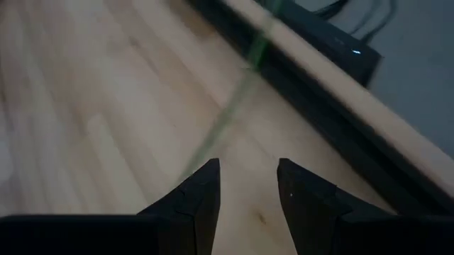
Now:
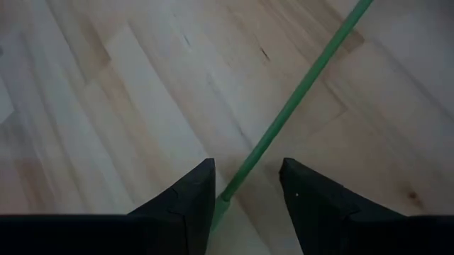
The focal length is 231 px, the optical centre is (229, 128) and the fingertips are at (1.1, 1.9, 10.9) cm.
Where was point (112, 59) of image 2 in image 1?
[90, 134]
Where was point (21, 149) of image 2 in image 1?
[15, 202]
